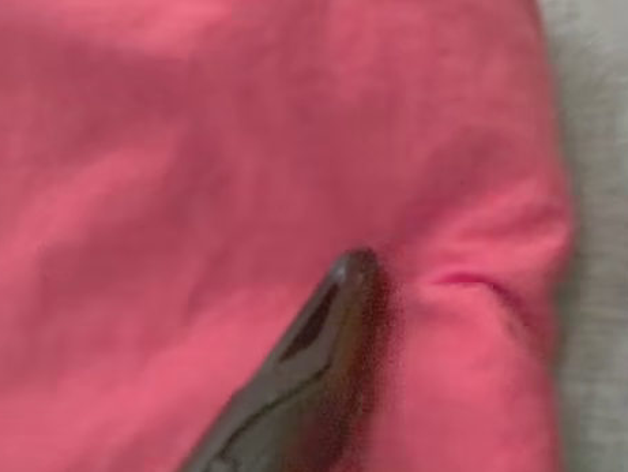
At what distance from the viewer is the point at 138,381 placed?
0.356 feet

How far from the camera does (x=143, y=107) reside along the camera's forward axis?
0.11 metres

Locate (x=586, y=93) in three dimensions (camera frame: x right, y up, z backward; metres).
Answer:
(0.050, 0.027, -0.117)

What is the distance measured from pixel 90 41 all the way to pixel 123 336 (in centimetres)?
4.3

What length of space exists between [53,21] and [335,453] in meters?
0.07

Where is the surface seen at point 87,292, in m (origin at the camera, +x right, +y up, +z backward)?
(-0.032, -0.008, -0.111)

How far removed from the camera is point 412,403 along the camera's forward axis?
9.4cm

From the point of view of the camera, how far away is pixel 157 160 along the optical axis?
0.358ft

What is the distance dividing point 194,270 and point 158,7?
0.04 meters

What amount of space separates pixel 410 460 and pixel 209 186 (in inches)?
1.99

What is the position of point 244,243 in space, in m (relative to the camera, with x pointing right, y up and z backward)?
(-0.010, -0.001, -0.110)

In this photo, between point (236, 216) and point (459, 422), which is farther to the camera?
point (236, 216)

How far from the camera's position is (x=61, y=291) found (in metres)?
0.11

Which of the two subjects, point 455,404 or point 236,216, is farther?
point 236,216

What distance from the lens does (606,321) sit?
9.3cm

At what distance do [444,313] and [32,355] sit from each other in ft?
0.20

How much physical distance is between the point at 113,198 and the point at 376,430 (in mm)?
52

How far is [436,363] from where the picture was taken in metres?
0.09

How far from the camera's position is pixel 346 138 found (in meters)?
0.10

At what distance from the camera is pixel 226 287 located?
11.0 cm

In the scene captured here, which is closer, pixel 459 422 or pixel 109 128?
pixel 459 422
